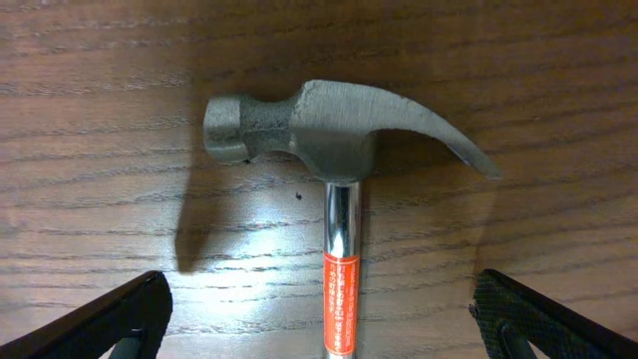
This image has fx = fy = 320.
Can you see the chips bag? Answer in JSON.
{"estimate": false}
How much distance separates the camera from the hammer at pixel (x=339, y=135) in mm? Answer in JSON.
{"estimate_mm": 73}
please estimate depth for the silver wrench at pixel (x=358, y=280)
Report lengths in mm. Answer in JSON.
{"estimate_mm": null}
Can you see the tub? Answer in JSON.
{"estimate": false}
What's the length of the vector from the spot at (x=493, y=283) to the spot at (x=44, y=286) in mm? Answer in JSON.
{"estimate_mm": 144}
